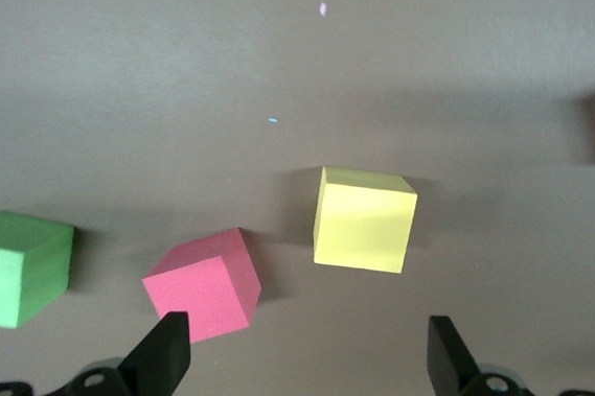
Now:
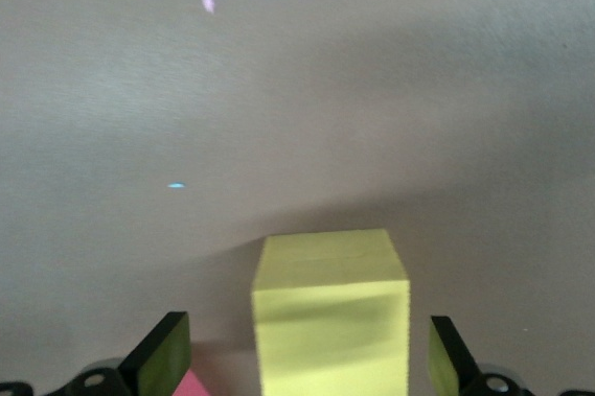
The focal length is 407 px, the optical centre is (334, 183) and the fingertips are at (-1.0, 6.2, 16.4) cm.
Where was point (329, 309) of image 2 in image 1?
[368, 202]
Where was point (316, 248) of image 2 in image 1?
[358, 174]
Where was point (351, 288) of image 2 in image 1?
[384, 193]
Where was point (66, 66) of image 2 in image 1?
[223, 29]
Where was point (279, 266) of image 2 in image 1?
[338, 176]
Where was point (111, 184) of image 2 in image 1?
[230, 111]
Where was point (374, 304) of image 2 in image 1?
[395, 205]
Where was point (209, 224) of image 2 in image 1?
[288, 150]
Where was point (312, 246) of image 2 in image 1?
[355, 173]
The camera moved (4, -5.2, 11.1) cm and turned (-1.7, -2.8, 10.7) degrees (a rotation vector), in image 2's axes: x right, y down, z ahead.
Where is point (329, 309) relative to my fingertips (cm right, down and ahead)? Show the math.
Match in image 1: (368, 202)
Lens distortion: small
Without the rotation = (368, 202) rotated by (1.7, 2.8, -10.7) degrees = (390, 182)
Shift in y = 182 - 309 = -127 px
Pixels from centre = 182 - 183 = -1 px
Depth = (focal length * move down - pixels from centre * move ahead) / shift = (407 * (-5.2) - (-1) * 11.1) / (-127) = (-2116.4 - (-11.1)) / (-127) = -2105.3 / (-127) = 16.6 cm
Right of the camera = (x - centre x) * depth / focal length = (329 - 334) * 16.6 / 407 = -0.2 cm
Down from the camera = (y - centre y) * depth / focal length = (309 - 183) * 16.6 / 407 = 5.1 cm
From the fingertips = (right, down, depth) - fingertips = (-0.2, 5.1, 16.6) - (-1.0, 6.2, 16.4) = (0.8, -1.1, 0.2) cm
Between the fingers? maybe
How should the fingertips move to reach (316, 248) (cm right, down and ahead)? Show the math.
Match in image 1: (358, 174)
Lens distortion: small
Without the rotation = (358, 174) rotated by (1.7, 2.8, -10.7) degrees = (375, 156)
Shift in y = 156 - 248 = -92 px
Pixels from centre = 156 - 183 = -27 px
Depth = (focal length * move down - pixels from centre * move ahead) / shift = (407 * (-5.2) - (-27) * 11.1) / (-92) = (-2116.4 - (-299.7)) / (-92) = -1816.7 / (-92) = 19.7 cm
Right of the camera = (x - centre x) * depth / focal length = (316 - 334) * 19.7 / 407 = -0.9 cm
Down from the camera = (y - centre y) * depth / focal length = (248 - 183) * 19.7 / 407 = 3.1 cm
From the fingertips = (right, down, depth) - fingertips = (-0.9, 3.1, 19.7) - (-1.0, 6.2, 16.4) = (0.1, -3.1, 3.3) cm
Between the fingers? no
